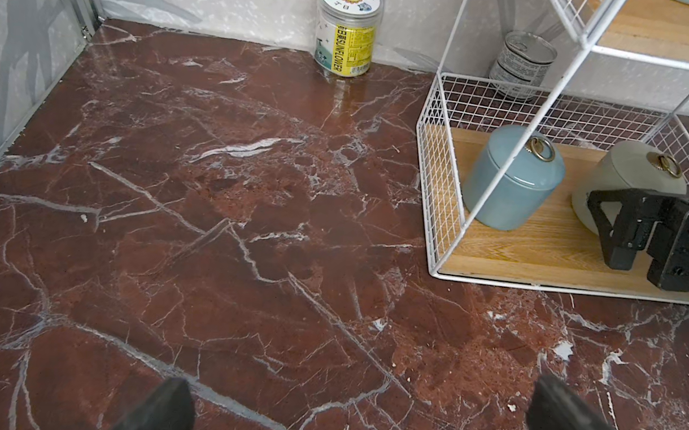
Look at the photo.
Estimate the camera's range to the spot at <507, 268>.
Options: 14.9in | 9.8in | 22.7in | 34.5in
14.9in
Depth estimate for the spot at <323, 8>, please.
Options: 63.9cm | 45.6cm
45.6cm
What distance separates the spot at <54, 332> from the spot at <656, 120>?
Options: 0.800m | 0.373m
0.800m
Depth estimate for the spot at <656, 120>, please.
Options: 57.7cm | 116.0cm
57.7cm
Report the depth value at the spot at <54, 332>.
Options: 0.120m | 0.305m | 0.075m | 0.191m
0.305m
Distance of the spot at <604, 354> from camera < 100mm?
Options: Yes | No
No
